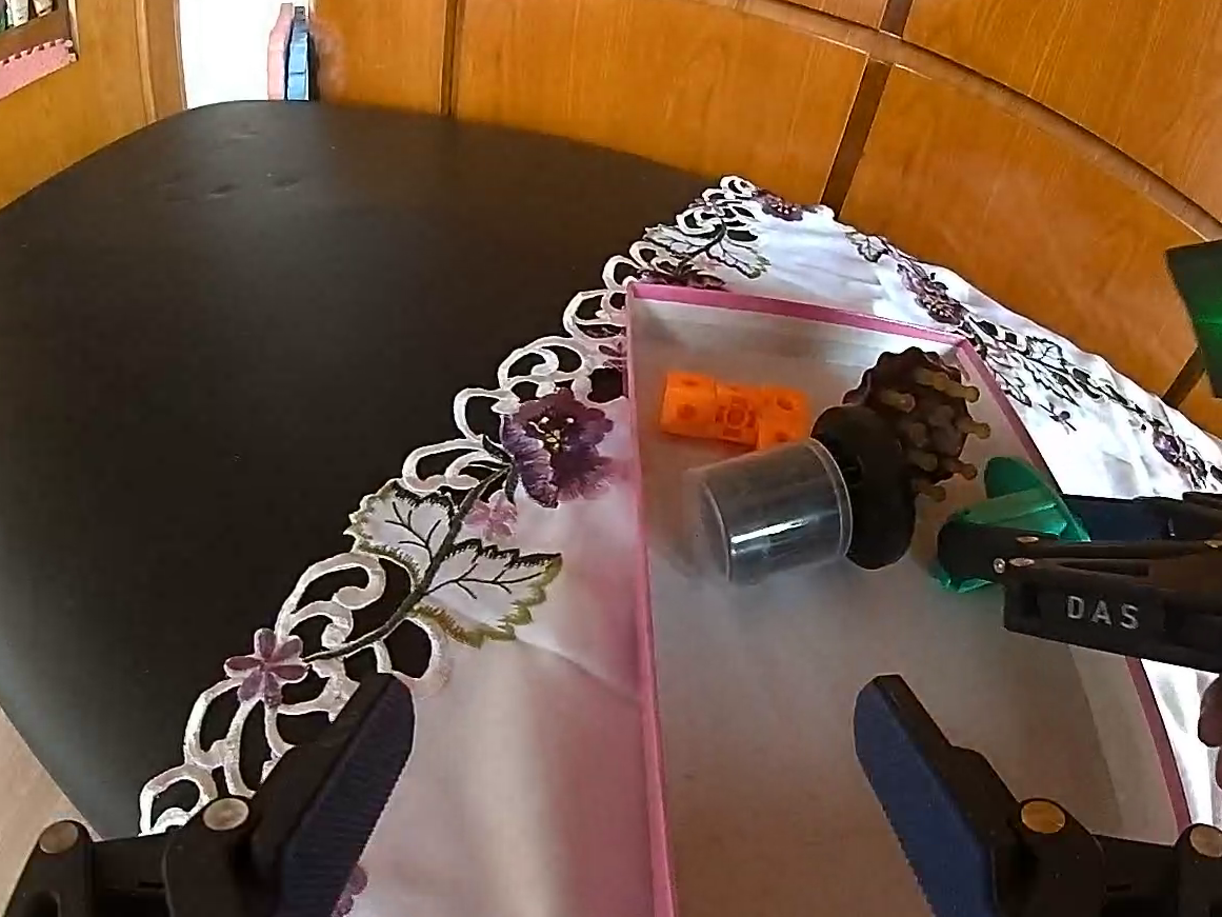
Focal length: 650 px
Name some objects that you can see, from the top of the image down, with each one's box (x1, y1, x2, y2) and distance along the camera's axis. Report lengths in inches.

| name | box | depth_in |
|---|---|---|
| brown spiky ball | [843, 347, 990, 500] | 8.9 |
| orange plastic block | [660, 371, 719, 439] | 9.8 |
| orange plastic block | [717, 383, 759, 447] | 9.8 |
| orange plastic block | [757, 386, 812, 450] | 9.8 |
| black round object | [812, 405, 916, 569] | 7.7 |
| clear plastic cup | [686, 439, 853, 584] | 7.6 |

